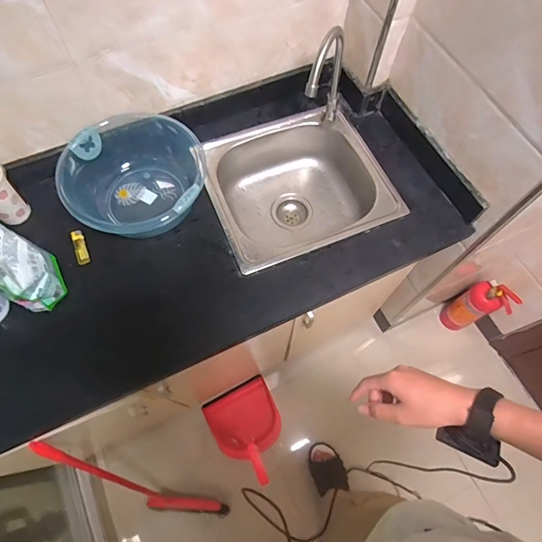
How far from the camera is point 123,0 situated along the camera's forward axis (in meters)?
0.648

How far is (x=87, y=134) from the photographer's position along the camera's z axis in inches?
31.26

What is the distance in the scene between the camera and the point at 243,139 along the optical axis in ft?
3.149

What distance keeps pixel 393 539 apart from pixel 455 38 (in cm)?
84.2

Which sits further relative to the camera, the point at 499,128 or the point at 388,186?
the point at 388,186

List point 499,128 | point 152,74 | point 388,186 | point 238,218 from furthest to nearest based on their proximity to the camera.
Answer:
point 238,218 → point 388,186 → point 152,74 → point 499,128

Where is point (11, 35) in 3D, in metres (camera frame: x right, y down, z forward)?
(-0.431, -0.392, 0.626)

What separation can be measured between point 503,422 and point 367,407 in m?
0.164

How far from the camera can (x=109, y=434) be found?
1.344 m

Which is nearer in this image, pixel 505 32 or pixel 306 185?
pixel 505 32

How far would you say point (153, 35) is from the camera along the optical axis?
724 mm

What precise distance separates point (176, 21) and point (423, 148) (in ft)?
1.945

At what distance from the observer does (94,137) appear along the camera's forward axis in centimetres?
80.4

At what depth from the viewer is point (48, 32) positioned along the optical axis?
2.098 feet

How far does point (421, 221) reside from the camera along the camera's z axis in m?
0.858

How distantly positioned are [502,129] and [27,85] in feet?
2.908

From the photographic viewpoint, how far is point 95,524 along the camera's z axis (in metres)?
1.191

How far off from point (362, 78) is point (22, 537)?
1.552 meters

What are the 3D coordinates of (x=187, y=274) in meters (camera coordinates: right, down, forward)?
(-0.175, 0.008, 0.796)

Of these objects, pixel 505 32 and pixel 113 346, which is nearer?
pixel 505 32

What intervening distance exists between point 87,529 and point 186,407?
0.457 metres

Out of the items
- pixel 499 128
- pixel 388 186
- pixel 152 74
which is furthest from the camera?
pixel 388 186

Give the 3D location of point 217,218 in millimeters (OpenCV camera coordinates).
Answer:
(-118, -116, 833)
